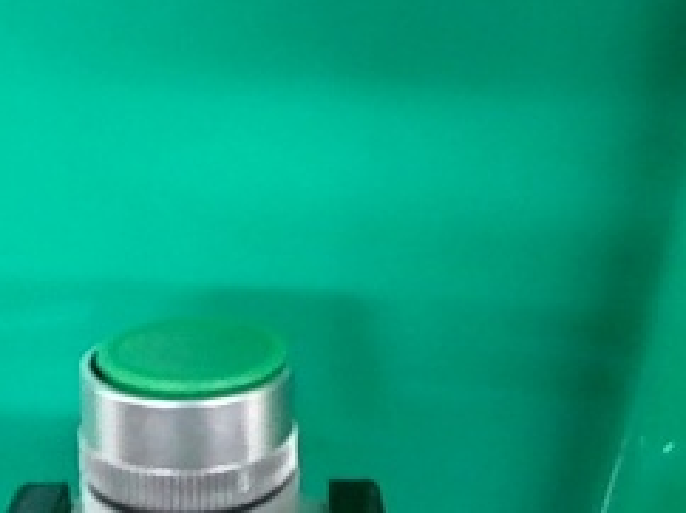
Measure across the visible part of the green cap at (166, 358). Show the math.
Actual size: about 2.5 cm
Edge pixels: (94, 358), (284, 358)
Size in pixels = 284 - 94 = 190 px
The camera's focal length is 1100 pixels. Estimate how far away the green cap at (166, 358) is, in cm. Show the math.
Depth = focal length * actual size / size in pixels = 1100 * 2.5 / 190 = 14.5 cm
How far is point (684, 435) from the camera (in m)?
0.15
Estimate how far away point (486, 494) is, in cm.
17.6
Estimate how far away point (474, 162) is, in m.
0.15
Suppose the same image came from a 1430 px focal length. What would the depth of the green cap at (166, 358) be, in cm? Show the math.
Depth = focal length * actual size / size in pixels = 1430 * 2.5 / 190 = 18.8 cm
